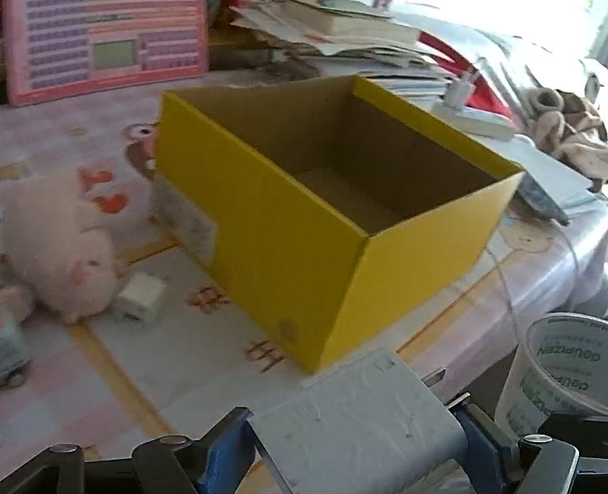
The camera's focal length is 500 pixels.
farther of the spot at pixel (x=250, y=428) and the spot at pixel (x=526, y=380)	the spot at pixel (x=526, y=380)
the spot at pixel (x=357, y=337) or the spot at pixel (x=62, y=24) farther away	the spot at pixel (x=62, y=24)
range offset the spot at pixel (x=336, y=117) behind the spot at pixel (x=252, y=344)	8 inches
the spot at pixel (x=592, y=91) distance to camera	87 inches
